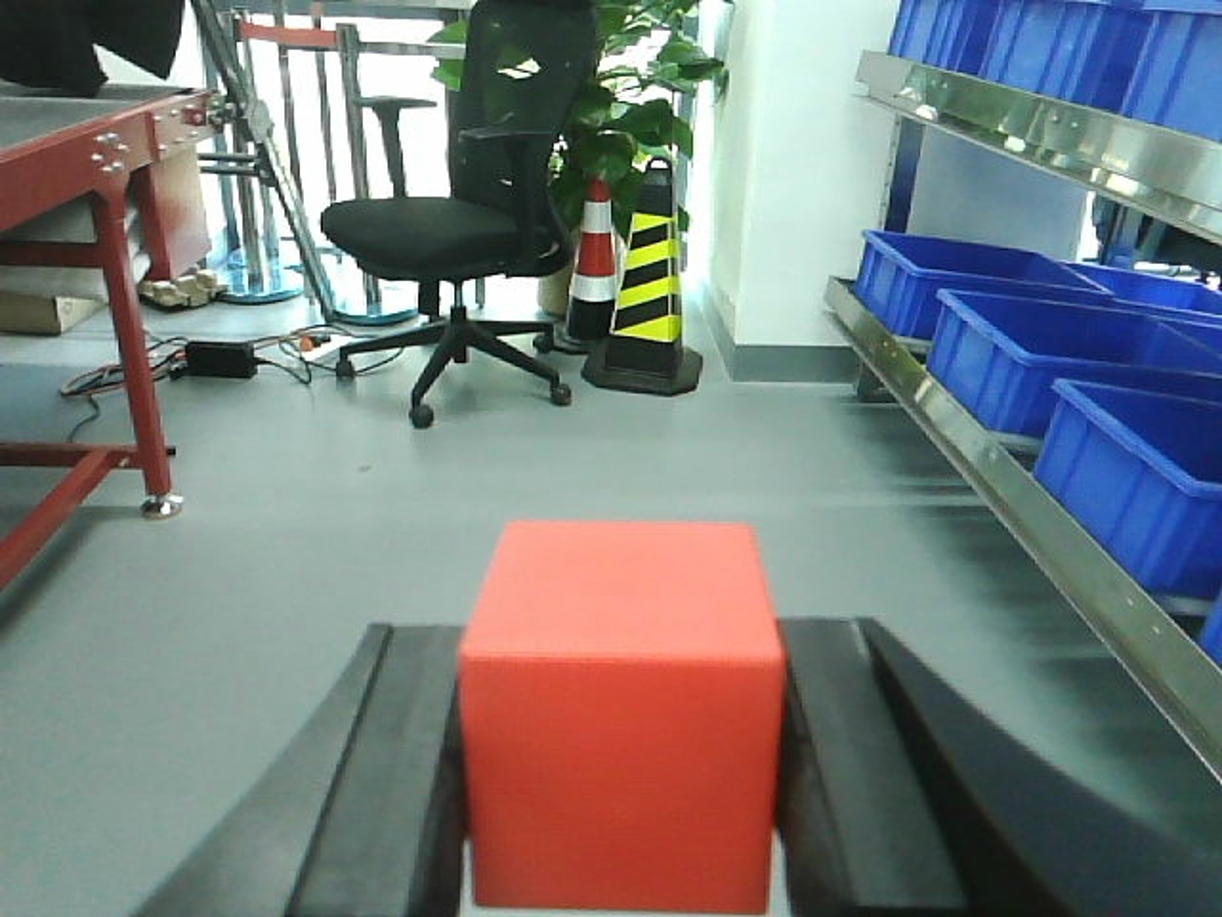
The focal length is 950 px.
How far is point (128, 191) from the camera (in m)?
1.866
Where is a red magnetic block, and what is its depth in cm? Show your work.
Location: (621, 658)
Edge pixels: (460, 714), (779, 719)
Span in pixels = sqrt((779 - 460)**2 + (719 - 714)**2) = 319 px
Real span ~ 3.1 cm
Depth = focal length * real span / span in pixels = 950 * 3.1 / 319 = 9.2 cm
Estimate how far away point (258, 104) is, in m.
2.319
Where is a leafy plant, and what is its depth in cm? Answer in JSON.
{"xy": [625, 119], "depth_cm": 271.5}
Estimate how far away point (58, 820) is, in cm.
126.4
